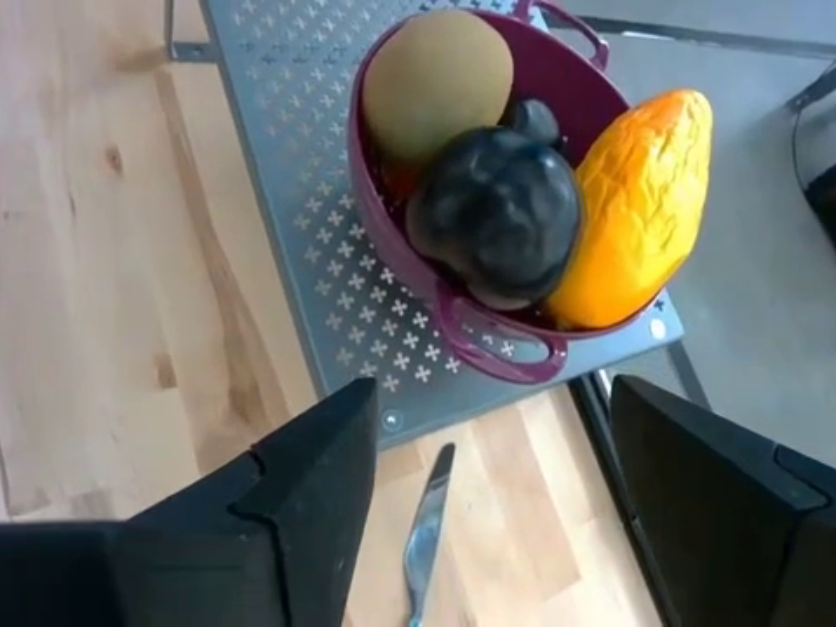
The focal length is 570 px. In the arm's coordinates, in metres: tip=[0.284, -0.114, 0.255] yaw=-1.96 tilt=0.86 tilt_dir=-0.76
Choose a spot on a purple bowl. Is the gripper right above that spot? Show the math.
Purple bowl: pixel (424, 288)
Going straight down, the gripper lands at: (296, 513)
Offset right in the picture ≈ 0.007 m
Offset up in the picture ≈ 0.060 m
Picture right, in the arm's axes = (cos(yaw), sin(yaw)) = (cos(-1.96), sin(-1.96)) = (-0.379, -0.925)
Picture up, in the arm's axes = (-sin(yaw), cos(yaw)) = (0.925, -0.379)
Move = offset right · picture right + offset up · picture up = 0.007 · (-0.379, -0.925) + 0.060 · (0.925, -0.379) = (0.053, -0.029) m
New position = tip + move = (0.284, -0.114) + (0.053, -0.029) = (0.337, -0.143) m
Distance to move = √(0.053² + (-0.029)²) = 0.060 m
Lined up (within 0.02 m)? 0.060 ≥ 0.02, so no
